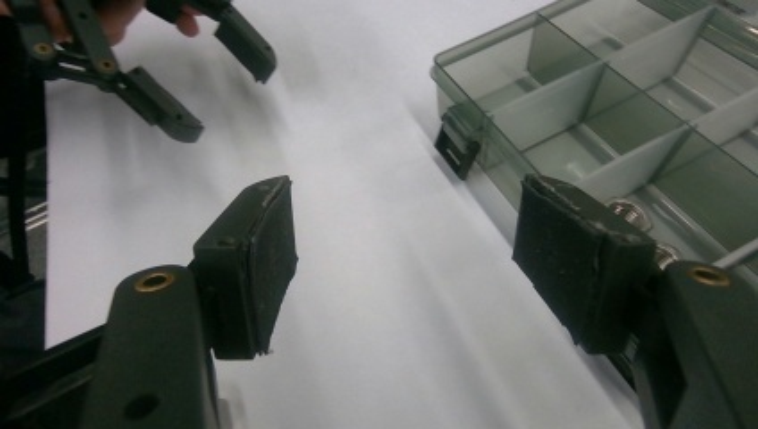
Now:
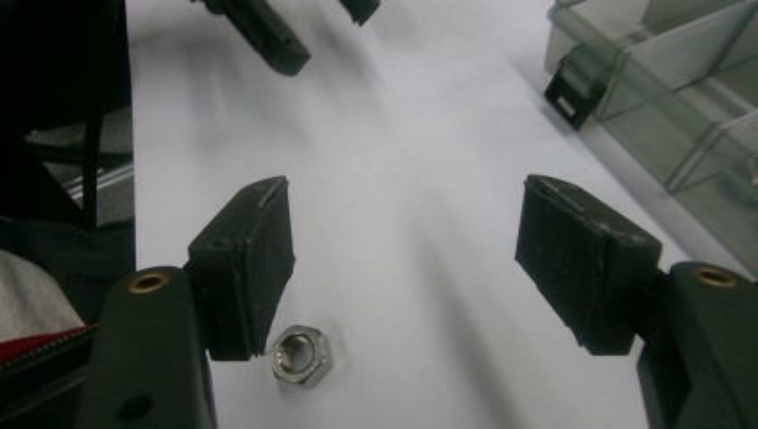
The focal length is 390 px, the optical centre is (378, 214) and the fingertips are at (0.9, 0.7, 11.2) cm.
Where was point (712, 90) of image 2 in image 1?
[584, 136]
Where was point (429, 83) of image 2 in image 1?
[334, 134]
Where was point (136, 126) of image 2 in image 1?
[52, 184]
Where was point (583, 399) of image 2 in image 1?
out of view
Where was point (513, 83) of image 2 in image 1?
[411, 131]
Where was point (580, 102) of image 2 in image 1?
[461, 156]
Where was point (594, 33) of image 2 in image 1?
[464, 95]
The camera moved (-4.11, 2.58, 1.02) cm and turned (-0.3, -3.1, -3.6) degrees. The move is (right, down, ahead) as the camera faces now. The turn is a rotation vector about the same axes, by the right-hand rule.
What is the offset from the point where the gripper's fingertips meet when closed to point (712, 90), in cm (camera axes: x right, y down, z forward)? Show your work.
Same point in image 1: (584, 136)
Lens distortion: small
Without the rotation = (584, 136) rotated by (0.3, 3.1, 3.6) degrees = (617, 146)
Disparity in x = 617 − 712 = -95 px
Pixels from centre = 617 − 378 = 239 px
Depth = (focal length × move right − pixels from centre × move ahead) / disparity = (390 × (-4.11) − 239 × 1.02) / (-95) = (-1602.9 − 243.78) / (-95) = -1846.68 / (-95) = 19.4 cm
Right of the camera ≈ 16.8 cm
Down from the camera ≈ -6.2 cm
Offset = (right, down, depth) − fingertips = (16.8, -6.2, 19.4) − (0.9, 0.7, 11.2) = (15.9, -6.9, 8.2) cm
Between the fingers? no
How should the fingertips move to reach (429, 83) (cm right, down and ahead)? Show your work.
Same point in image 1: (334, 134)
Lens distortion: small
Without the rotation = (334, 134) rotated by (0.3, 3.1, 3.6) degrees = (360, 130)
Disparity in x = 360 − 429 = -69 px
Pixels from centre = 360 − 378 = -18 px
Depth = (focal length × move right − pixels from centre × move ahead) / disparity = (390 × (-4.11) − (-18) × 1.02) / (-69) = (-1602.9 − (-18.36)) / (-69) = -1584.54 / (-69) = 23.0 cm
Right of the camera = (x − centre x) × depth / focal length = (429 − 378) × 23.0 / 390 = 3.0 cm
Down from the camera = (y − centre y) × depth / focal length = (83 − 214) × 23.0 / 390 = -7.7 cm
Offset = (right, down, depth) − fingertips = (3.0, -7.7, 23.0) − (0.9, 0.7, 11.2) = (2.1, -8.4, 11.8) cm
Between the fingers? no
